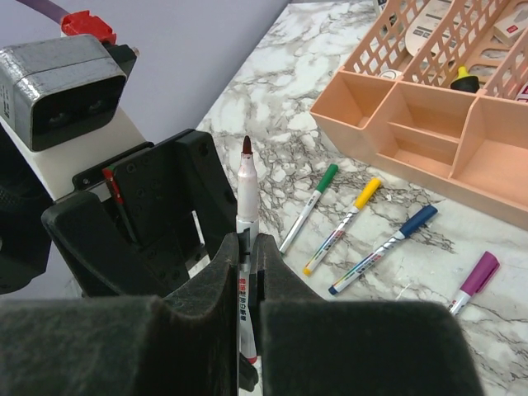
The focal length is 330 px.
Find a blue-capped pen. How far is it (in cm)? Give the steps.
Pixel: (427, 210)
Edges: (332, 293), (433, 206)
Size in the image = sqrt((433 - 332)^2 + (293 - 206)^2) = 133 px
Actual size ≈ 13.9 cm
Depth = focal length * actual size / size in the image = 330 * 13.9 / 133 = 34.5 cm
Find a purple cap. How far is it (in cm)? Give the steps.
Pixel: (487, 267)
Edges: (468, 293), (494, 256)
Size in the image = sqrt((494 - 468)^2 + (293 - 256)^2) = 45 px
Actual size ≈ 4.0 cm
Depth = focal length * actual size / size in the image = 330 * 4.0 / 45 = 29.3 cm
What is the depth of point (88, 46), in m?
0.133
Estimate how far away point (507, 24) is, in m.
0.363
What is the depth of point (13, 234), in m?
0.211
